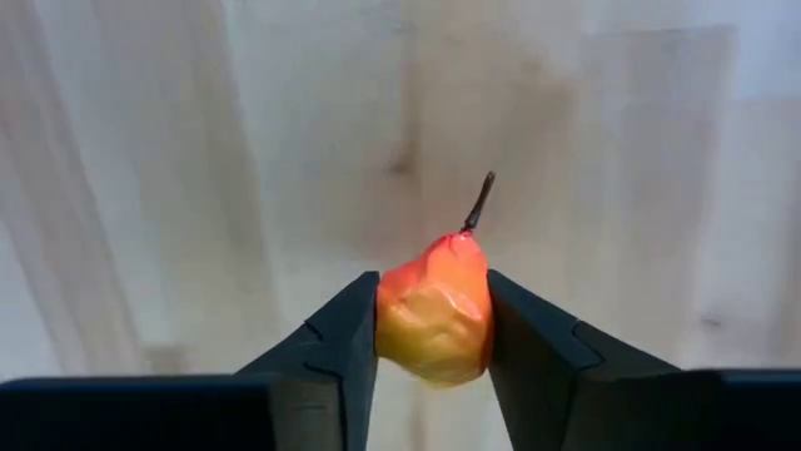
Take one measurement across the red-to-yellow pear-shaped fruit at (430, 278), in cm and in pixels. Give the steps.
Physical size ≈ 2.5 cm
Opposite edges: (381, 278), (487, 279)
Size in the image = √((487 - 381)² + (279 - 278)²) = 106 px
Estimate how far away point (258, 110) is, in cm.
10.8
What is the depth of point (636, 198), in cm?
12.1
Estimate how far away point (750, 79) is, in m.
0.11
